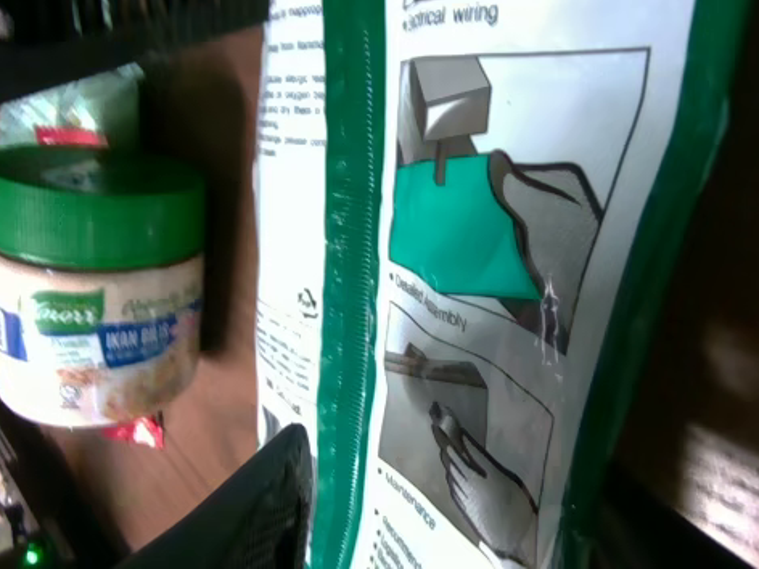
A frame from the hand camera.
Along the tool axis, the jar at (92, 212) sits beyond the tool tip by 75 mm.
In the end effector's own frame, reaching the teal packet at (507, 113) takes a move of 15 mm right, 60 mm up and 21 mm forward.
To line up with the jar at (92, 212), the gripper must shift left.
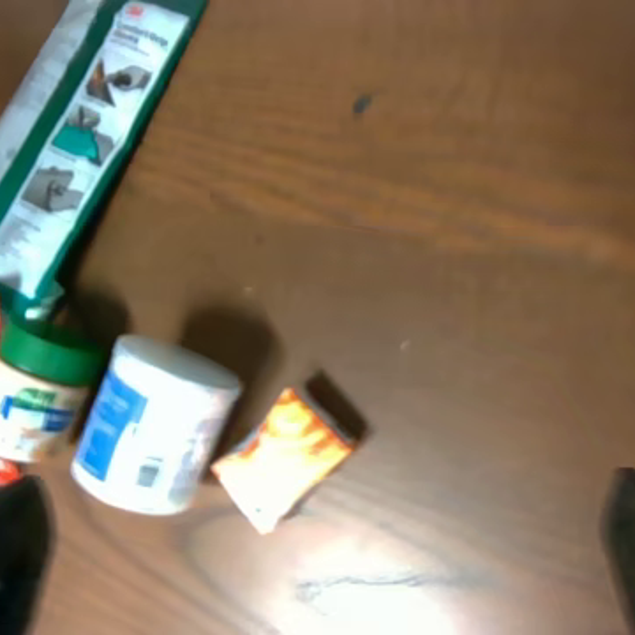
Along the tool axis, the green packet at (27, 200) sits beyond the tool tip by 354 mm.
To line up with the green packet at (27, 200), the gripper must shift left.
